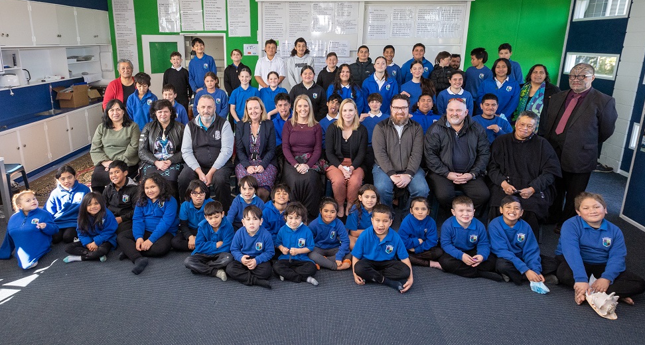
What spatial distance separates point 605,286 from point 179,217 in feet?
10.7

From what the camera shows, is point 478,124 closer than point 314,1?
Yes

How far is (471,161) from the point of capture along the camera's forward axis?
156 inches

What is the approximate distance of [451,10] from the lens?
267 inches

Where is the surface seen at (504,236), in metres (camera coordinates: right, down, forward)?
(1.37, 0.48, 3.17)

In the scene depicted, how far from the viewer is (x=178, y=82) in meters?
6.15

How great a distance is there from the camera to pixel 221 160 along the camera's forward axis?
4.16 meters

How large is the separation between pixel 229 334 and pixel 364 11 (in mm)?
5832

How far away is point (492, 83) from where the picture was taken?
489 centimetres

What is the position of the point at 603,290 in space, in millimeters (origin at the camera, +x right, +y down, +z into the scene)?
(1883, 789, 2820)

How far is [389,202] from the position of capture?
399 centimetres

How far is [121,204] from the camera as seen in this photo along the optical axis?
149 inches

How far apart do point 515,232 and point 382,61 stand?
107 inches

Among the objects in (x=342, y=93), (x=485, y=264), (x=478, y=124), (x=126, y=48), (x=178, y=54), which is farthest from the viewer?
(x=126, y=48)

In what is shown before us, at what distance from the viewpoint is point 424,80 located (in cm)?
492

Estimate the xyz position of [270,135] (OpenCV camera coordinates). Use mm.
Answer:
(-535, -378, 4298)

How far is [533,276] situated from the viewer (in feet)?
10.0

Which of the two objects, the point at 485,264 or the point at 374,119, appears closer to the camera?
the point at 485,264

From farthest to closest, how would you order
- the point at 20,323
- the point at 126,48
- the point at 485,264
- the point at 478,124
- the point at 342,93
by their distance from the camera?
1. the point at 126,48
2. the point at 342,93
3. the point at 478,124
4. the point at 485,264
5. the point at 20,323

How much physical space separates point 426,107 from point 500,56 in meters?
2.12

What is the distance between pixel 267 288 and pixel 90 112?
514 centimetres

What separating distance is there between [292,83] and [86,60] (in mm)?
3645

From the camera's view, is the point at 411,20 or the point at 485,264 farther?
the point at 411,20
